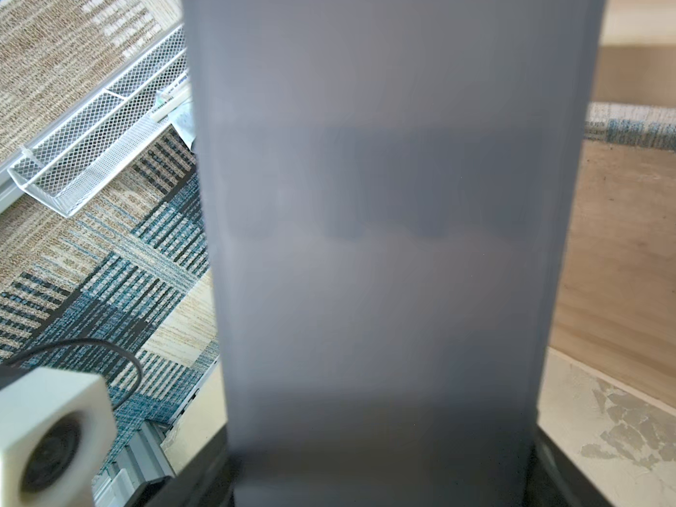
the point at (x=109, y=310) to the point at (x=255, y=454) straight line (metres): 0.621
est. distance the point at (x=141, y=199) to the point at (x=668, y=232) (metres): 0.663
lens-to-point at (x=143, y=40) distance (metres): 0.498
